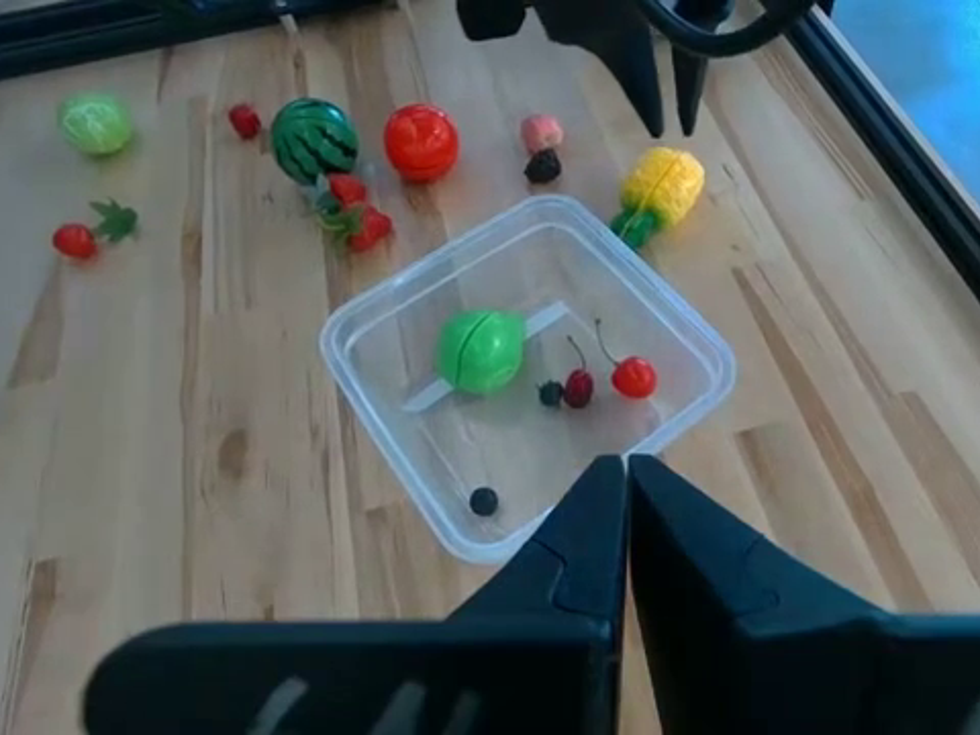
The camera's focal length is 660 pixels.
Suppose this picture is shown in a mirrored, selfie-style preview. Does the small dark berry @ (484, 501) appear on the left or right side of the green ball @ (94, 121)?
left

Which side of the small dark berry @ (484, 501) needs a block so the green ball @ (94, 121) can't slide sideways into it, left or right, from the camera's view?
left

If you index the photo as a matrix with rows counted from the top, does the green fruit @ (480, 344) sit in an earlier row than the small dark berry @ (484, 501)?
yes

